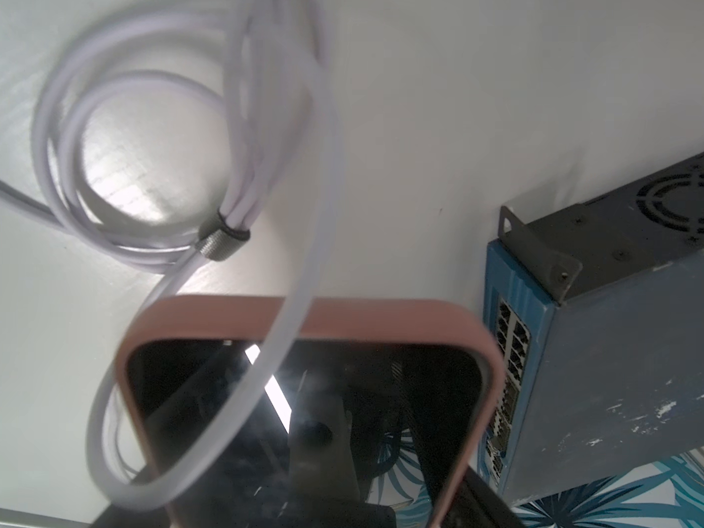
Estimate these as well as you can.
the surface at (687, 294) to the surface at (73, 72) dist: 0.257 m.
camera depth of the surface at (435, 153): 0.140 m.
the surface at (16, 35) depth from viewpoint: 0.076 m.
the surface at (540, 364) depth estimate: 0.189 m.
